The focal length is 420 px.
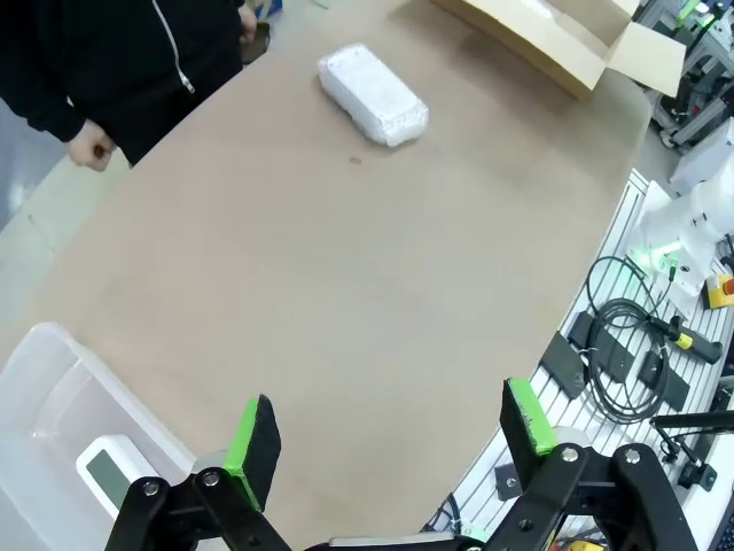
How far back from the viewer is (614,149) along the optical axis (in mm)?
618

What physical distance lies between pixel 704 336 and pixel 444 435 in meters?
0.693

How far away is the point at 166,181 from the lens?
511 mm

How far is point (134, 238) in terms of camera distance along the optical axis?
486 millimetres

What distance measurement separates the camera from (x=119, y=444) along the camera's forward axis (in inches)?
15.12

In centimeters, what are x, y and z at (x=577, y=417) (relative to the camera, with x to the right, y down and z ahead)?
(37.2, 24.1, 63.9)

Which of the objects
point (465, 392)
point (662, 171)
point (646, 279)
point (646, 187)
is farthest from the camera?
point (662, 171)

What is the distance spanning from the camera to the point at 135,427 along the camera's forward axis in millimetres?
432

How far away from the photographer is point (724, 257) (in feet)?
2.829

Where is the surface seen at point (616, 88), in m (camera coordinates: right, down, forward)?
(0.502, -0.384, 0.665)

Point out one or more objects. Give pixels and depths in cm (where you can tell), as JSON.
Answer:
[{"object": "open cardboard box", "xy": [540, 47], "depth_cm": 49.6}, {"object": "dark screen", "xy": [111, 474], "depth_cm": 36.4}, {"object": "clear plastic tub", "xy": [46, 379]}]

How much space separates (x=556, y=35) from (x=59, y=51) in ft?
2.454

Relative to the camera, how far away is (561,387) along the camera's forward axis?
64.7 cm

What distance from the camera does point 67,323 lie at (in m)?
0.447

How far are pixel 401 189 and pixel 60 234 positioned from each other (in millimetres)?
1516

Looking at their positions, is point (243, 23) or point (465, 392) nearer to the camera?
point (465, 392)

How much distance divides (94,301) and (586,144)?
787 millimetres

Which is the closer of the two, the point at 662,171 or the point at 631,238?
the point at 631,238
